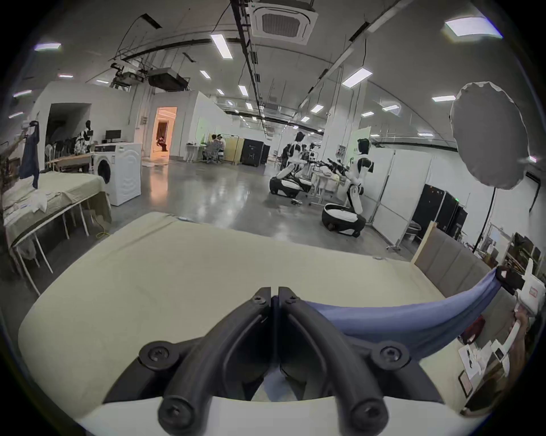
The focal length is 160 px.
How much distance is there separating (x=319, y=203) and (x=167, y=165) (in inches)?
198.12

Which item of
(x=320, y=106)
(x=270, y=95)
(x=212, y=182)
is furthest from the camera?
(x=270, y=95)

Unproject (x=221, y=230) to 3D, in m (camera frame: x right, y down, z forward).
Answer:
(-0.286, 0.068, 0.856)

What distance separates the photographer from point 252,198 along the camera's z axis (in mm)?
3152

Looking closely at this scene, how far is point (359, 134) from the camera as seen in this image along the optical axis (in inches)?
124.36

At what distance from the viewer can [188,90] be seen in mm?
4696

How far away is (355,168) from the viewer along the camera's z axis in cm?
218.5

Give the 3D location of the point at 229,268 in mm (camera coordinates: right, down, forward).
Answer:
(-173, 196, 604)

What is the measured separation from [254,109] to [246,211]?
22.496 ft

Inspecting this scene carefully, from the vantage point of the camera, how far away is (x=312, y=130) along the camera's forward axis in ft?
22.533

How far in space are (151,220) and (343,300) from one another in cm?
103.2

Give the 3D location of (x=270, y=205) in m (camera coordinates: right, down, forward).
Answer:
(-0.054, -0.240, 2.970)

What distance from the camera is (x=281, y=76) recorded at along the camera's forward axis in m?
5.595

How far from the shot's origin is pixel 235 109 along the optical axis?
21.909 ft

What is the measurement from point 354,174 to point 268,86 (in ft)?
24.913

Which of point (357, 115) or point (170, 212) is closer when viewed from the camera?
point (170, 212)

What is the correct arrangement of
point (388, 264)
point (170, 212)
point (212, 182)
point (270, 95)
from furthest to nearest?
point (270, 95) → point (212, 182) → point (170, 212) → point (388, 264)

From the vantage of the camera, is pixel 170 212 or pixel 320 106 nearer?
pixel 170 212

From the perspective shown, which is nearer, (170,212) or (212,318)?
(212,318)

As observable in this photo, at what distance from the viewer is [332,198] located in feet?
15.668

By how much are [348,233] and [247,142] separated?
21.838 ft

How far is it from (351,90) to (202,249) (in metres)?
6.752

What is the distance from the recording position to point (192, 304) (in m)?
0.403
